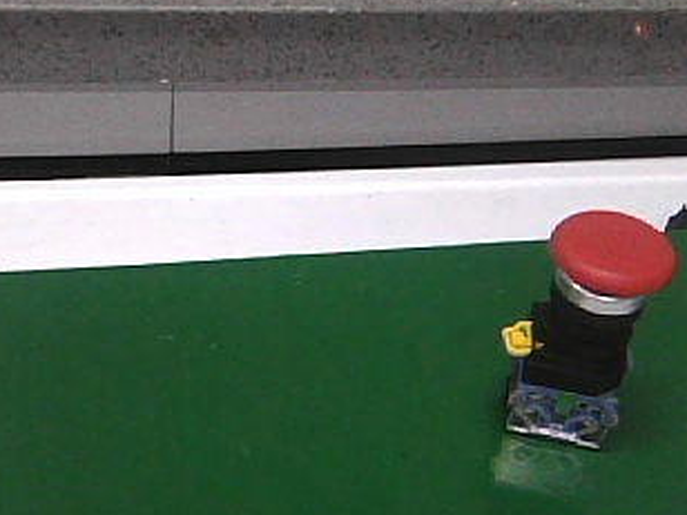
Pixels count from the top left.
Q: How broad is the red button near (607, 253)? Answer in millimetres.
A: 38 millimetres.
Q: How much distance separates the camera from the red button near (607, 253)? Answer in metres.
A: 0.339 metres.
